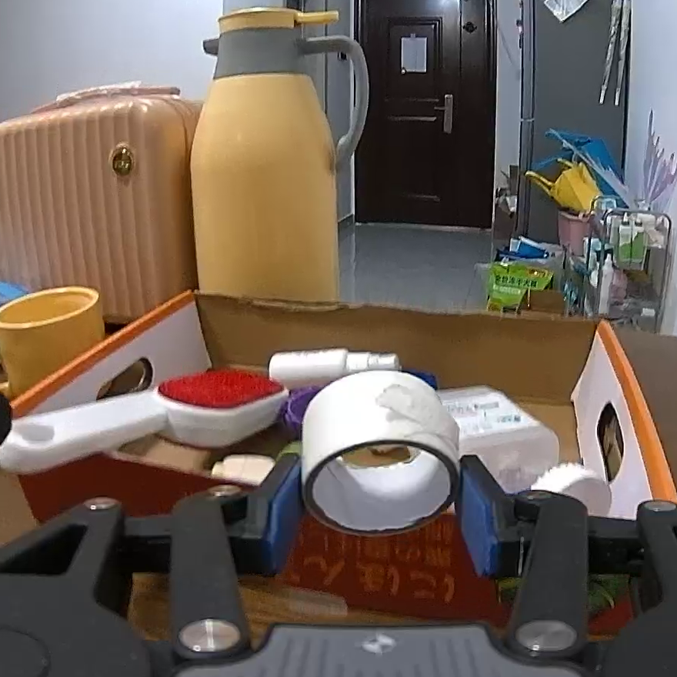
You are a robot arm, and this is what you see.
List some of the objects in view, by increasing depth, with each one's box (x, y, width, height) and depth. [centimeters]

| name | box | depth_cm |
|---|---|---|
| cardboard box | [13, 293, 663, 331] | 40.7 |
| white bottle | [268, 349, 134, 40] | 41.8 |
| yellow thermos jug | [191, 8, 178, 294] | 47.0 |

